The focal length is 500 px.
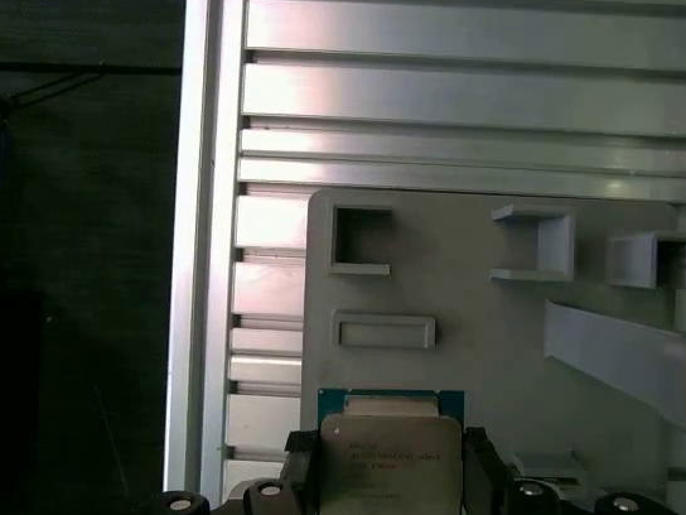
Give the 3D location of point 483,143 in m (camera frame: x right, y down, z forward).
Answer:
(0.085, -0.069, 0.298)

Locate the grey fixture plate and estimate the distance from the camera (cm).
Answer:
(463,325), 29.1 cm

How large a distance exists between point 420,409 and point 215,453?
7.66 inches

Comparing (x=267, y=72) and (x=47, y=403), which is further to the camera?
(x=47, y=403)

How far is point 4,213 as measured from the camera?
119.2 centimetres

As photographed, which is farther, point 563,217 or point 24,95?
point 24,95

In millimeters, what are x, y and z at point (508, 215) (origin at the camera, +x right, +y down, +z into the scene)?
(87, -22, 261)

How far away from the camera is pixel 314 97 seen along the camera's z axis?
30.2 centimetres

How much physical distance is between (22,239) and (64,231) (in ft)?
0.342

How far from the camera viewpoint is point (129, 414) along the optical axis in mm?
1172

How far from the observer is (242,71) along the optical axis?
0.999 feet

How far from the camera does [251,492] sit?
0.110 meters

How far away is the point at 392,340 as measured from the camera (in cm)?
28.4

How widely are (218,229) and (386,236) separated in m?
0.101

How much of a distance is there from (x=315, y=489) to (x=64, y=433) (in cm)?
126.1

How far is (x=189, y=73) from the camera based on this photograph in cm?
30.3

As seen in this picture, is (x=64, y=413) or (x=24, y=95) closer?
(x=24, y=95)

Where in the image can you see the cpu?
[386, 475]

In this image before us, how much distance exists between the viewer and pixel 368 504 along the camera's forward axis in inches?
5.88
